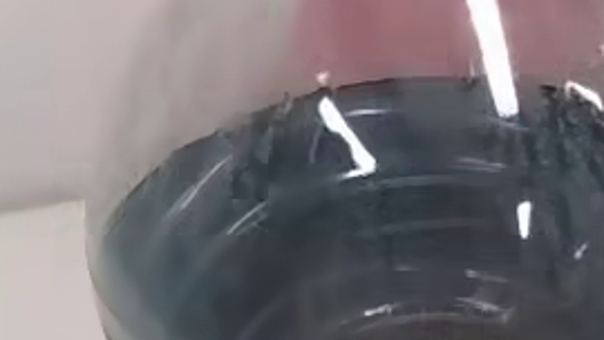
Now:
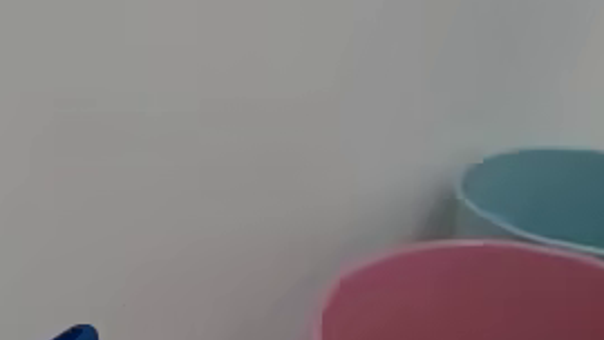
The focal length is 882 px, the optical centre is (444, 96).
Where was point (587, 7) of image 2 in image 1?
out of view
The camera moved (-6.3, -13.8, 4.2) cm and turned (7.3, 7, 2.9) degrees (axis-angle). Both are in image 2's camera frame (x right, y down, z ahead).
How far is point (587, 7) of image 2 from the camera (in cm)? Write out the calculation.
Match in image 1: out of view, so can't triangulate
Depth ~ 58.8 cm
